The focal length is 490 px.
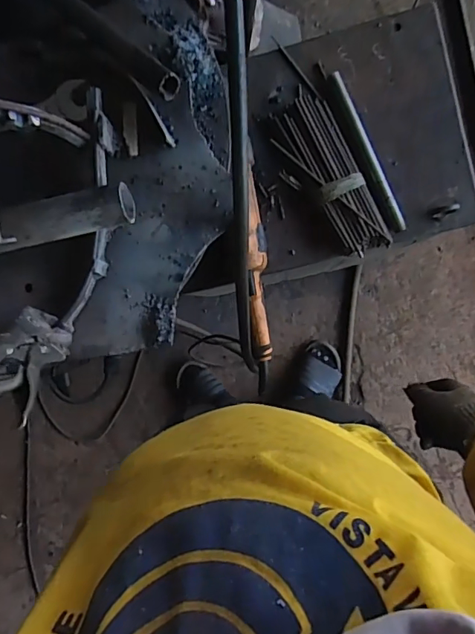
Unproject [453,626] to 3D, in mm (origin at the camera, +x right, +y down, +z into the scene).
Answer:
(60, 86, 133)

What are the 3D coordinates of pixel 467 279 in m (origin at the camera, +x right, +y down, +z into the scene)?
(0.568, -0.093, 1.196)

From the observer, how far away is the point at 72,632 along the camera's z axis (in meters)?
0.229

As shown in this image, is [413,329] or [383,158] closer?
[383,158]

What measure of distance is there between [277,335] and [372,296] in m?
0.258

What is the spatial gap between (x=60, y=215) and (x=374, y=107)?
0.516 metres

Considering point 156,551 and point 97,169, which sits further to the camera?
point 97,169

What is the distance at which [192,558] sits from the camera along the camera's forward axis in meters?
0.233

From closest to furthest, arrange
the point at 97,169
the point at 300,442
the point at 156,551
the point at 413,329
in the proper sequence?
the point at 156,551
the point at 300,442
the point at 97,169
the point at 413,329

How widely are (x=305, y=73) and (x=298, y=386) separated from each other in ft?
2.348

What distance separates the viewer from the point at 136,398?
1270 mm

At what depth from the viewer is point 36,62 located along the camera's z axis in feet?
1.404

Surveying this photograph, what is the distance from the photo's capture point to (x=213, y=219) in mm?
416

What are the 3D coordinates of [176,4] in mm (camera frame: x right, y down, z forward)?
(-55, -283, 448)

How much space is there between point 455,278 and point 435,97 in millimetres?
601

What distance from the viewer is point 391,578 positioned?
0.693 feet

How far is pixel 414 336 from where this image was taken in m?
1.222

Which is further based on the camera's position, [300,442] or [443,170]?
[443,170]

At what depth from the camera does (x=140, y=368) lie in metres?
1.267

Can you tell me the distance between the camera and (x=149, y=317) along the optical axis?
0.416m

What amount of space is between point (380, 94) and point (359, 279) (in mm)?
566

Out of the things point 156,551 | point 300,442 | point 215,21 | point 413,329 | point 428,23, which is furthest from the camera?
point 413,329

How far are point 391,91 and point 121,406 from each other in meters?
0.955
